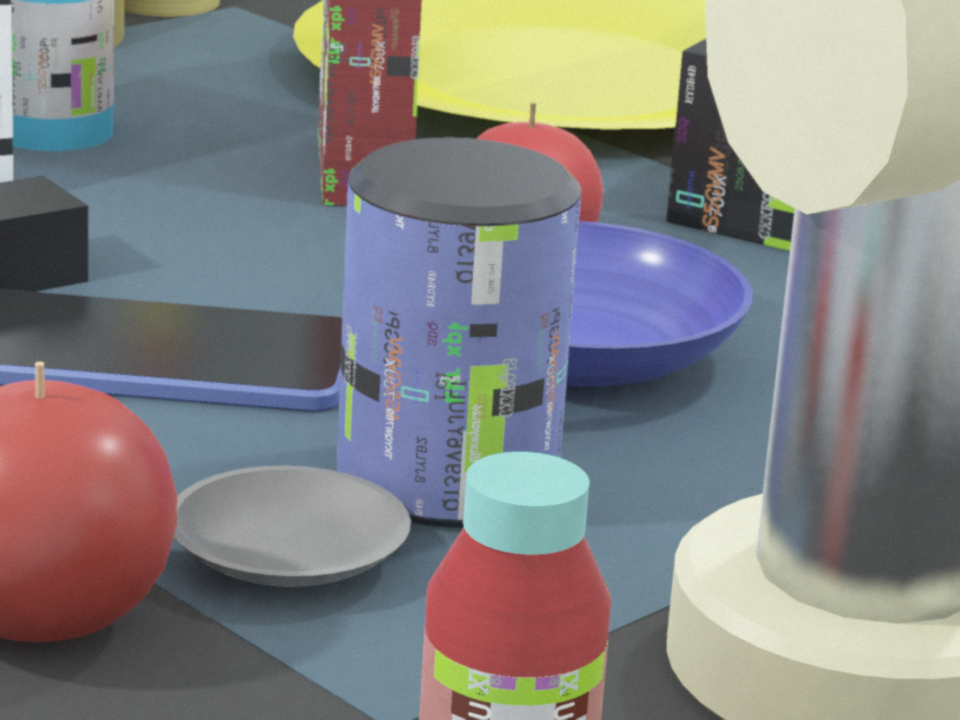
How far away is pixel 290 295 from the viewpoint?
100.6 cm

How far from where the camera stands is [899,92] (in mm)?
631

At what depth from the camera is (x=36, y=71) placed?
1132mm

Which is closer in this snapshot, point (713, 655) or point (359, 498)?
point (713, 655)

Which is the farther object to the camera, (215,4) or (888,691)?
(215,4)

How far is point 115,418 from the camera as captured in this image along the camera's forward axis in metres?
0.735

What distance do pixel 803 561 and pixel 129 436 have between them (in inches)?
7.61

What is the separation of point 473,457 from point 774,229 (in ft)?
1.006

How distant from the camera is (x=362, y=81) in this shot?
3.545ft

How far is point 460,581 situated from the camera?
0.627 metres

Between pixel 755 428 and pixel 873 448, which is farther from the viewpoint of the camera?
pixel 755 428

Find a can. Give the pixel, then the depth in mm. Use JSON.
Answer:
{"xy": [453, 315], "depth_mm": 798}

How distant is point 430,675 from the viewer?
640 mm

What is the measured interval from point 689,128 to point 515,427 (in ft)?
0.996

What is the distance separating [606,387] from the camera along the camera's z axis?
0.942 meters

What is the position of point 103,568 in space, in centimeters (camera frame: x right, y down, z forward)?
(-10.5, 5.8, 71.9)

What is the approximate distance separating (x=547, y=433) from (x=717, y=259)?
0.179m

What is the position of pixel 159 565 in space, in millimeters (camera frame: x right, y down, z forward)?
(-92, 59, 741)
